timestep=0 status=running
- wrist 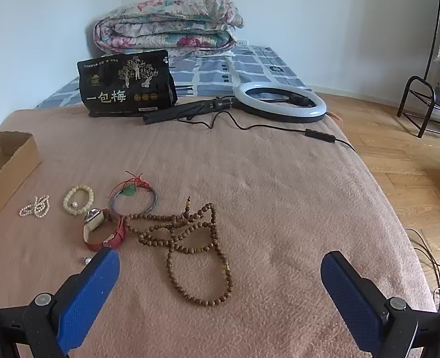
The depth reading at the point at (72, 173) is 0.384 meters.
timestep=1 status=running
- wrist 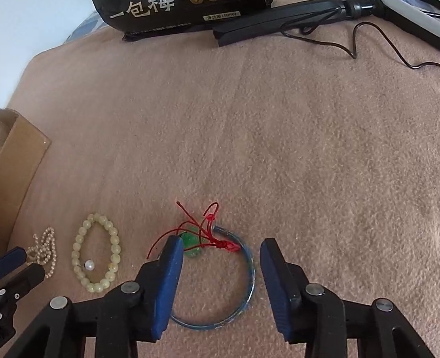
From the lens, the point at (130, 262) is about 0.166 meters away.
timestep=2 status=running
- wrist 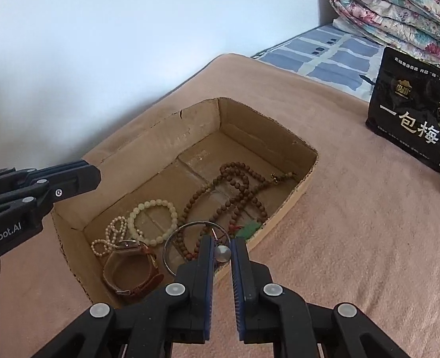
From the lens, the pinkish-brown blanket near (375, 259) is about 0.221 meters away.
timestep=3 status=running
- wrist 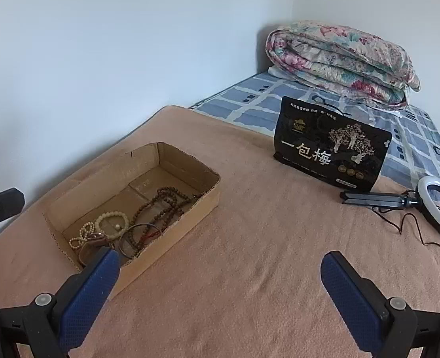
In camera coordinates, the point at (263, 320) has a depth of 0.273 meters.
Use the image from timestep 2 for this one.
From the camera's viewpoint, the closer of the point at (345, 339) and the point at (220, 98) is the point at (345, 339).
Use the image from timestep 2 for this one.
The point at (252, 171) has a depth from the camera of 0.298 meters.
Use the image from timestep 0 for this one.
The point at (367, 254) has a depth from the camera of 0.276 meters.
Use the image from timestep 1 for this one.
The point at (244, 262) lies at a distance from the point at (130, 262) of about 0.085 meters.
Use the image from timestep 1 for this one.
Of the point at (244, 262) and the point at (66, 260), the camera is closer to the point at (244, 262).
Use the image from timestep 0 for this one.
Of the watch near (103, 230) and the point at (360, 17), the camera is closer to the watch near (103, 230).
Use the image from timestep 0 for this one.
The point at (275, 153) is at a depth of 0.445 meters.
